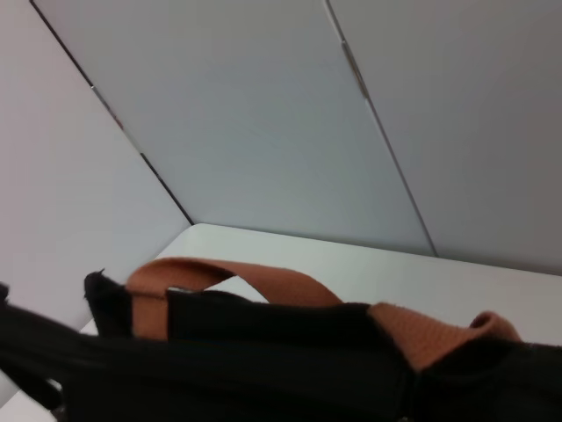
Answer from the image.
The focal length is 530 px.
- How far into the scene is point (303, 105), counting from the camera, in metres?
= 0.46
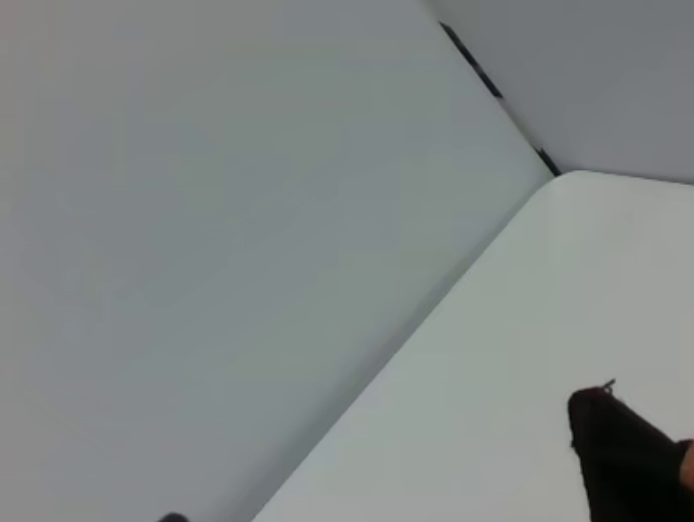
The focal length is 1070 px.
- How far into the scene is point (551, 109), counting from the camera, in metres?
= 0.67
